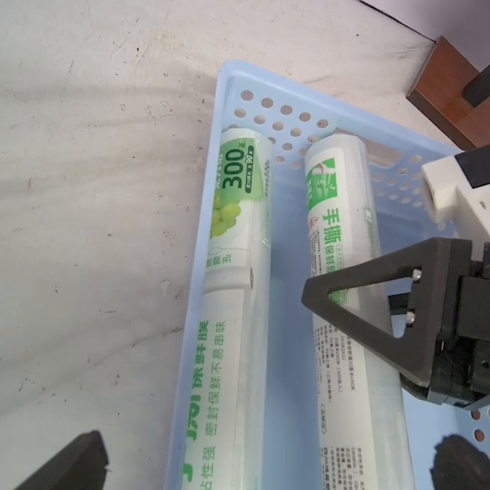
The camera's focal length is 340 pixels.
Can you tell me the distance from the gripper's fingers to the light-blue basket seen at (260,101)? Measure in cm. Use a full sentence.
The Euclidean distance from the gripper fingertips to the light-blue basket seen at (260,101) is 20.9 cm.
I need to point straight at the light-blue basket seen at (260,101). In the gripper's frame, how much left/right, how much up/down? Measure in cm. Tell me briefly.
You'd move 1.0 cm left and 7.3 cm up.
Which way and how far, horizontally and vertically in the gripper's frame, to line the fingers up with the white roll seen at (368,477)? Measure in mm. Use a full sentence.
It's 45 mm right and 75 mm down in the gripper's frame.
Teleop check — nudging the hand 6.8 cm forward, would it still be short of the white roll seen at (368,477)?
Nope
